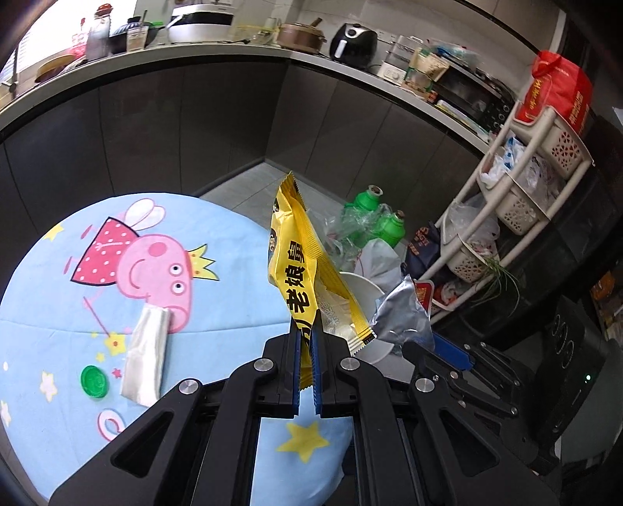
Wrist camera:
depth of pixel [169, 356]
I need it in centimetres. 21.7 cm
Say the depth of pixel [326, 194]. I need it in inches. 57.6 in
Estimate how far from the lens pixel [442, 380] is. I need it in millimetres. 133 mm
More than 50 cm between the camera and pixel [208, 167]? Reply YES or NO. YES
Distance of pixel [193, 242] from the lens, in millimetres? 316 mm
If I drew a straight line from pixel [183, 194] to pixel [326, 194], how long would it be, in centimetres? 85.1 cm
